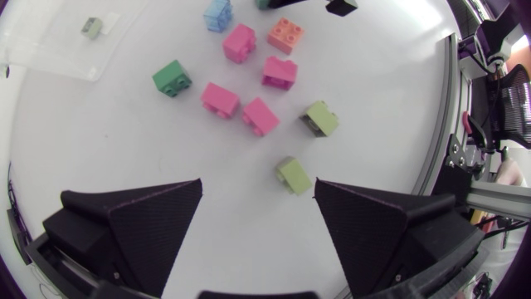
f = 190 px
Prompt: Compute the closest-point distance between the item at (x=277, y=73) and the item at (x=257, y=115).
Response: 0.023 metres.

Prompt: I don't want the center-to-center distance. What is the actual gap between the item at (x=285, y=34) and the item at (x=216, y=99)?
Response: 0.077 metres.

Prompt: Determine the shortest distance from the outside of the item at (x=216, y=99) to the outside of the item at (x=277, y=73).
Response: 0.032 metres.

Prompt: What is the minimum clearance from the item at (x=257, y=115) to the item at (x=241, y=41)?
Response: 0.050 metres.

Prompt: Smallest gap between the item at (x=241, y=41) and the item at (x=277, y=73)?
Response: 0.023 metres.

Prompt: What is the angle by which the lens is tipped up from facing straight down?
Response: 5 deg.

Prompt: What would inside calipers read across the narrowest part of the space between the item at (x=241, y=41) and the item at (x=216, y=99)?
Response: 0.037 metres.

